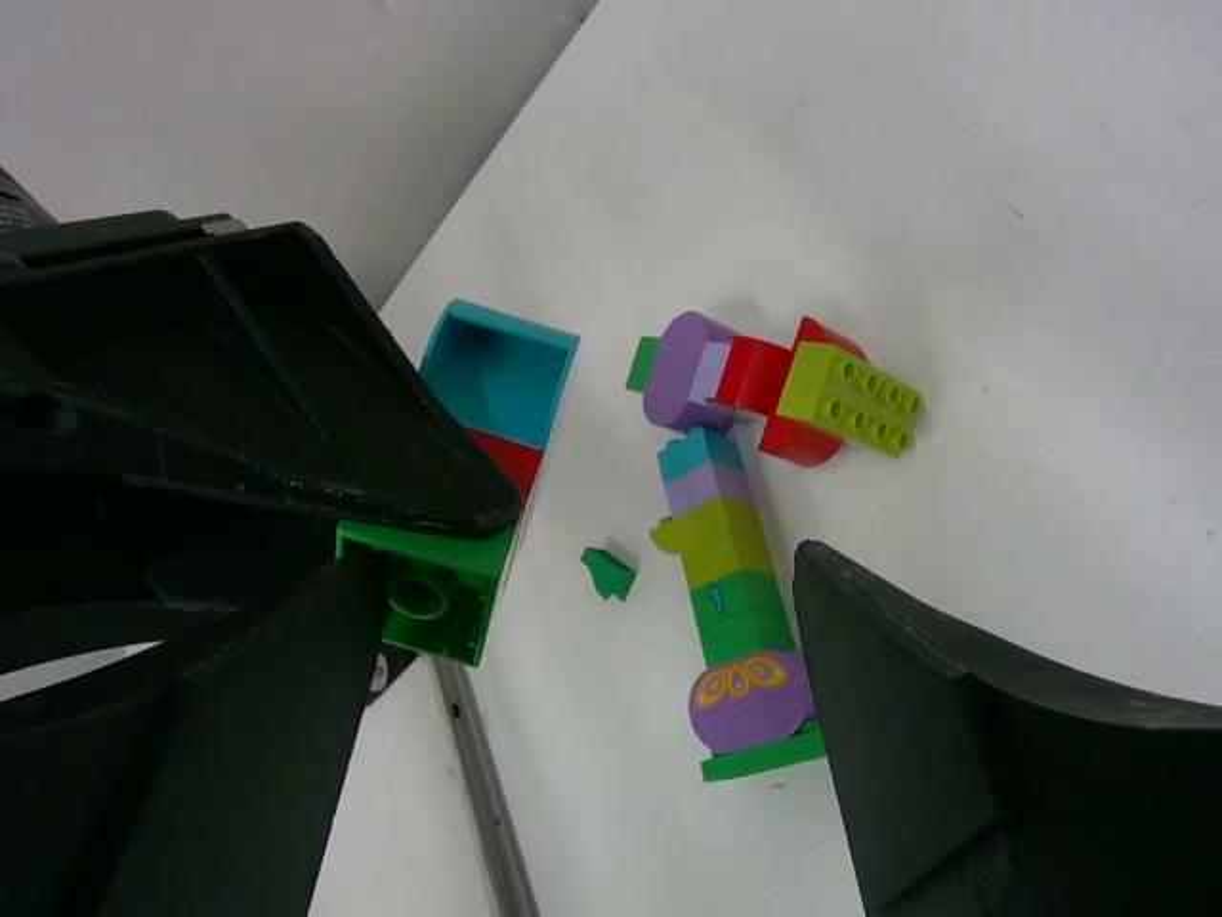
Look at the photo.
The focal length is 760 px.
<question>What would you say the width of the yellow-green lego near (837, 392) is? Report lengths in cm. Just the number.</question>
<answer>3.2</answer>
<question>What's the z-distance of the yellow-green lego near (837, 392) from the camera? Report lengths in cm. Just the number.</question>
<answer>30.2</answer>
